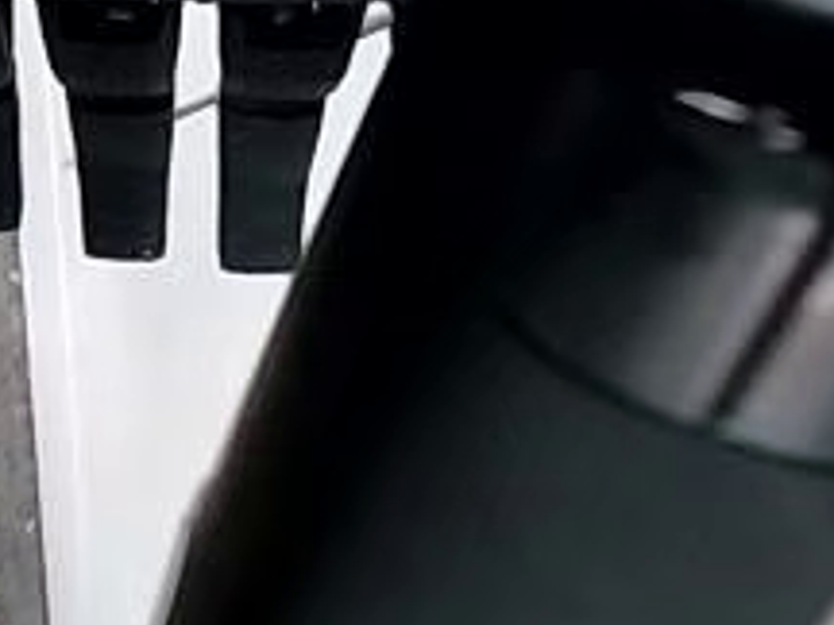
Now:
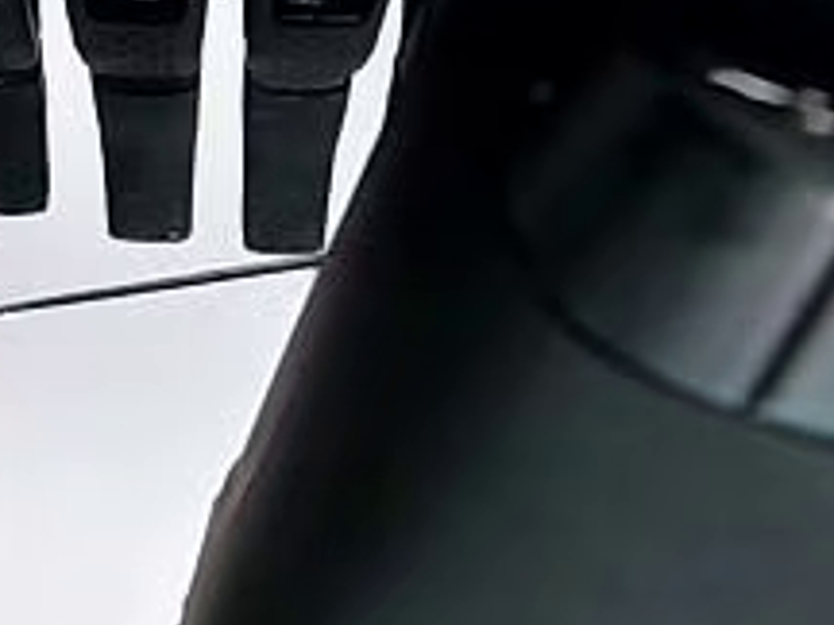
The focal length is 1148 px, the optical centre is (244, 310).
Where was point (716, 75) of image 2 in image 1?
on the gripper
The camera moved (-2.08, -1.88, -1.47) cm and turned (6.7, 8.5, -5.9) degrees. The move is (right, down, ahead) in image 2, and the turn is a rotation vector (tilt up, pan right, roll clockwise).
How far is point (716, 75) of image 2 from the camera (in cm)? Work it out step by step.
Same point in image 1: it moves with the camera, so can't triangulate
Estimated depth: about 4.4 cm
